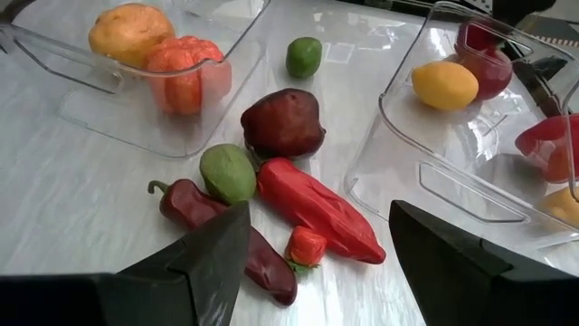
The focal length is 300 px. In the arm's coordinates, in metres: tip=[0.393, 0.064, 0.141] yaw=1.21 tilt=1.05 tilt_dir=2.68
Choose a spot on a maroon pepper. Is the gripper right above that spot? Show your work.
Maroon pepper: pixel (266, 265)
Where the gripper would land: (274, 306)
Offset right in the picture ≈ -0.011 m
Offset up in the picture ≈ 0.020 m
Picture right, in the arm's axes = (cos(yaw), sin(yaw)) = (cos(1.21), sin(1.21)) = (0.353, 0.936)
Picture up, in the arm's axes = (-sin(yaw), cos(yaw)) = (-0.936, 0.353)
Move = offset right · picture right + offset up · picture up = -0.011 · (0.353, 0.936) + 0.020 · (-0.936, 0.353) = (-0.023, -0.003) m
New position = tip + move = (0.393, 0.064) + (-0.023, -0.003) = (0.370, 0.061) m
Length of the move = √((-0.023)² + (-0.003)²) = 0.023 m
Lined up (within 0.02 m)? 0.023 ≥ 0.02, so no
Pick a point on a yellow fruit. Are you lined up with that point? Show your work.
Yellow fruit: pixel (443, 84)
Where the gripper would land: (274, 306)
Offset right in the picture ≈ 0.184 m
Offset up in the picture ≈ 0.236 m
Picture right, in the arm's axes = (cos(yaw), sin(yaw)) = (cos(1.21), sin(1.21)) = (0.353, 0.936)
Picture up, in the arm's axes = (-sin(yaw), cos(yaw)) = (-0.936, 0.353)
Move = offset right · picture right + offset up · picture up = 0.184 · (0.353, 0.936) + 0.236 · (-0.936, 0.353) = (-0.156, 0.256) m
New position = tip + move = (0.393, 0.064) + (-0.156, 0.256) = (0.237, 0.320) m
Length of the move = √((-0.156)² + 0.256²) = 0.300 m
Lined up (within 0.02 m)? 0.300 ≥ 0.02, so no
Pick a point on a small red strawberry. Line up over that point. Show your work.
Small red strawberry: pixel (306, 246)
Where the gripper would land: (274, 306)
Offset right in the picture ≈ 0.019 m
Offset up in the picture ≈ 0.037 m
Picture right, in the arm's axes = (cos(yaw), sin(yaw)) = (cos(1.21), sin(1.21)) = (0.353, 0.936)
Picture up, in the arm's axes = (-sin(yaw), cos(yaw)) = (-0.936, 0.353)
Move = offset right · picture right + offset up · picture up = 0.019 · (0.353, 0.936) + 0.037 · (-0.936, 0.353) = (-0.028, 0.031) m
New position = tip + move = (0.393, 0.064) + (-0.028, 0.031) = (0.365, 0.095) m
Length of the move = √((-0.028)² + 0.031²) = 0.042 m
Lined up to begin with (within 0.02 m)? 0.042 ≥ 0.02, so no
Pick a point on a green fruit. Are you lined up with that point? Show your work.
Green fruit: pixel (228, 172)
Where the gripper would land: (274, 306)
Offset right in the picture ≈ -0.046 m
Offset up in the picture ≈ 0.085 m
Picture right, in the arm's axes = (cos(yaw), sin(yaw)) = (cos(1.21), sin(1.21)) = (0.353, 0.936)
Picture up, in the arm's axes = (-sin(yaw), cos(yaw)) = (-0.936, 0.353)
Move = offset right · picture right + offset up · picture up = -0.046 · (0.353, 0.936) + 0.085 · (-0.936, 0.353) = (-0.096, -0.013) m
New position = tip + move = (0.393, 0.064) + (-0.096, -0.013) = (0.297, 0.051) m
Length of the move = √((-0.096)² + (-0.013)²) = 0.097 m
Lined up (within 0.02 m)? 0.097 ≥ 0.02, so no
